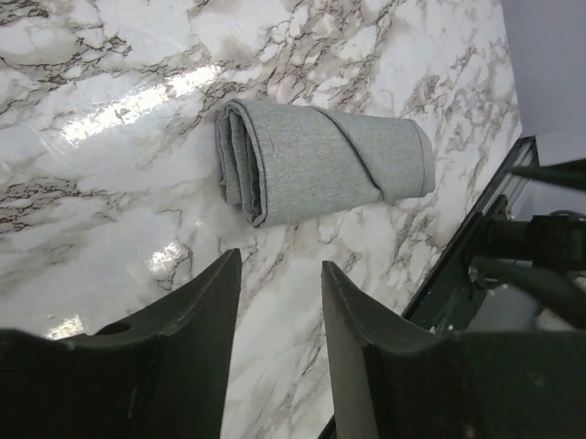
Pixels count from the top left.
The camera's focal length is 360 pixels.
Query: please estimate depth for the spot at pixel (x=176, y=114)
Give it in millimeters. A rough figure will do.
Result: Approx. 234 millimetres.
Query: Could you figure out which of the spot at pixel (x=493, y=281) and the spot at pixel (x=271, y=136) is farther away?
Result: The spot at pixel (x=493, y=281).
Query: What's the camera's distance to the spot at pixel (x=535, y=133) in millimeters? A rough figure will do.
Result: Approx. 732 millimetres.
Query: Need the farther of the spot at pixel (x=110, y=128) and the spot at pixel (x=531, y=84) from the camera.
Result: The spot at pixel (x=531, y=84).
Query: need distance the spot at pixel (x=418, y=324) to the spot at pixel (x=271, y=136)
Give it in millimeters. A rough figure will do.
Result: Approx. 335 millimetres.
